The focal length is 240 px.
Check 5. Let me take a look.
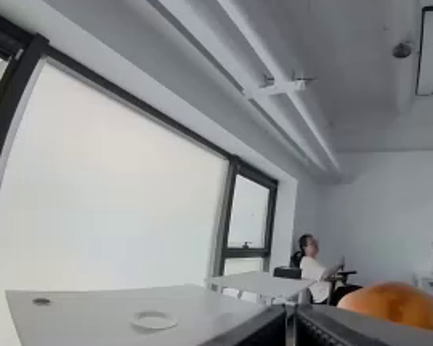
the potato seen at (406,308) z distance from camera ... 0.3 feet
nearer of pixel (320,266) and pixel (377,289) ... pixel (377,289)
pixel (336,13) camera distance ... 6.4 feet
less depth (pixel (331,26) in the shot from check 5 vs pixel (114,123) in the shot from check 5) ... pixel (114,123) in the shot from check 5
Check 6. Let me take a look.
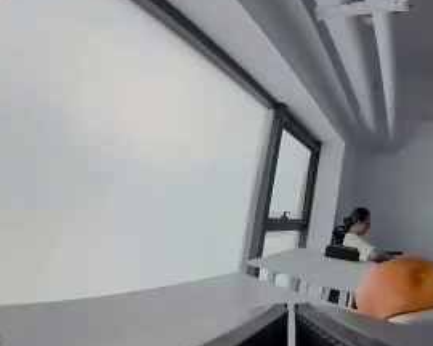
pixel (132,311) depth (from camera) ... 1.6 feet
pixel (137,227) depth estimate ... 3.3 feet
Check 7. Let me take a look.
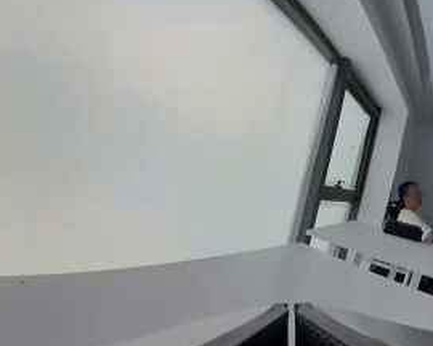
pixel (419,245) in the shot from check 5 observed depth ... 7.3 feet
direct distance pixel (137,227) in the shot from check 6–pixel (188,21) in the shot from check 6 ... 2.9 feet
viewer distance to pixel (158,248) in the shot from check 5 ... 5.3 feet
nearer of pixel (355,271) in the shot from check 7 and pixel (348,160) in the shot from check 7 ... pixel (355,271) in the shot from check 7
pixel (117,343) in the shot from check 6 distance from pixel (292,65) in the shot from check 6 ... 4.3 feet
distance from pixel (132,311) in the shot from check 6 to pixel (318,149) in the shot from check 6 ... 7.0 feet
